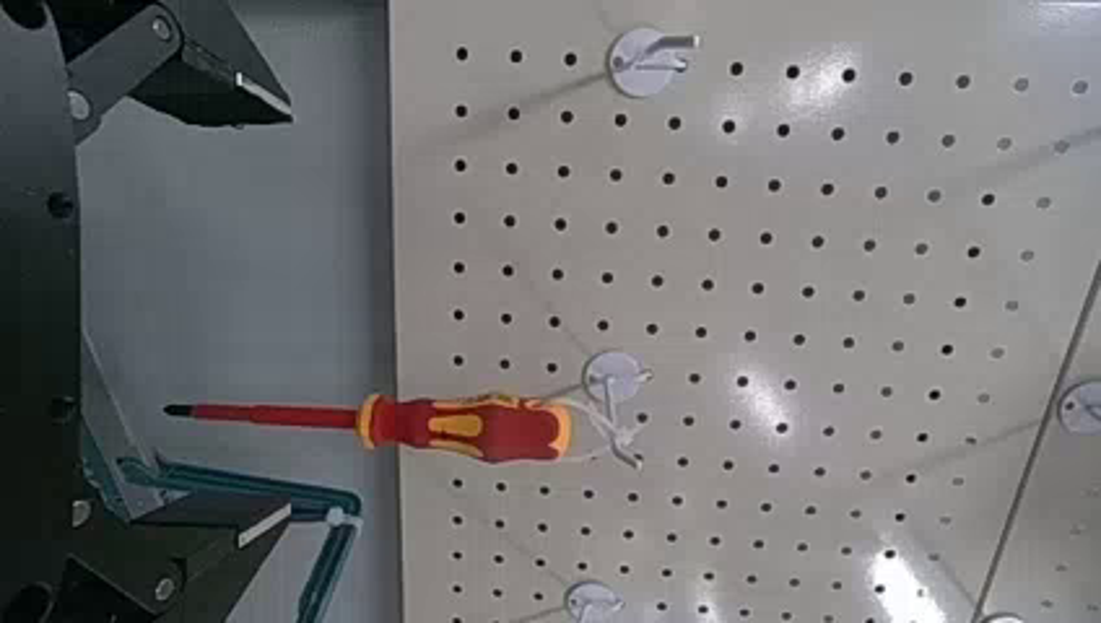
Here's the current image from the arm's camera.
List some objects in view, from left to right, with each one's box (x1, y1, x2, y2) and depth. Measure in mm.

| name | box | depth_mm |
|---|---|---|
| red and yellow screwdriver | [164, 395, 571, 462] | 257 |
| white pegboard | [392, 0, 1101, 623] | 315 |
| white pegboard hook | [582, 350, 652, 470] | 340 |
| white pegboard hook | [608, 29, 701, 99] | 294 |

